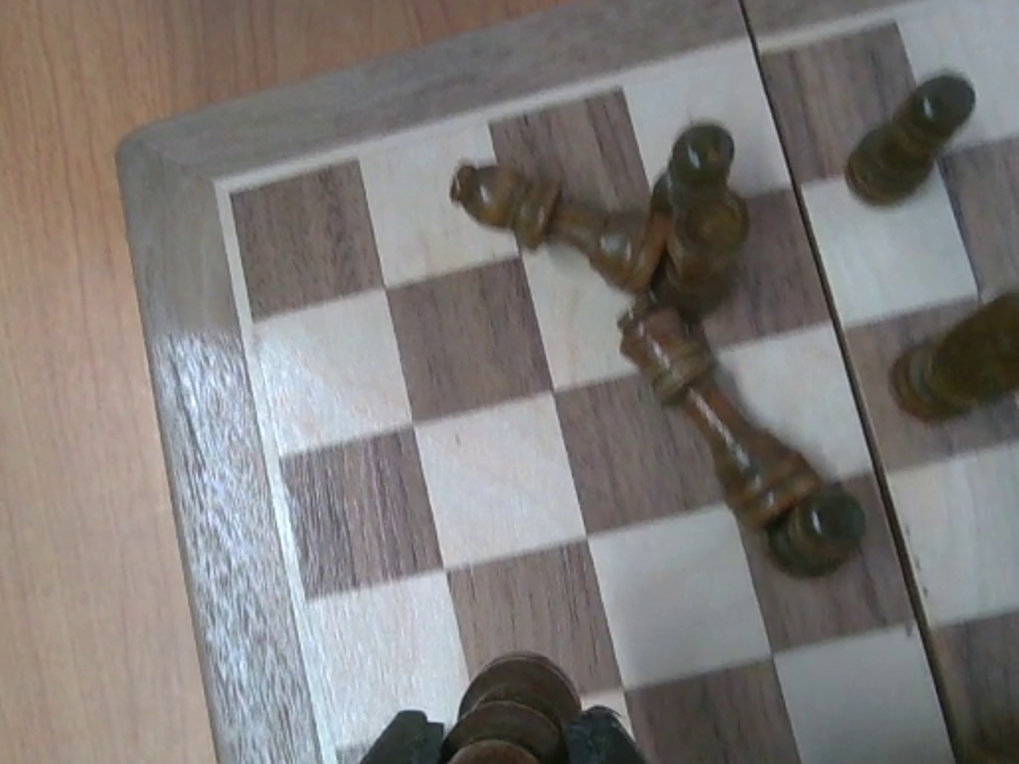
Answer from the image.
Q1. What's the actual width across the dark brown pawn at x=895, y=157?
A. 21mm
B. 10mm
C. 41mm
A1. B

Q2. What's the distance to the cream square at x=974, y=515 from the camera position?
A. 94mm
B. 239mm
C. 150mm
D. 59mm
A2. C

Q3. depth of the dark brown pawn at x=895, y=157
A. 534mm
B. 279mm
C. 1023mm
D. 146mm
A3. D

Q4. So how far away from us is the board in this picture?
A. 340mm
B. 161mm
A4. B

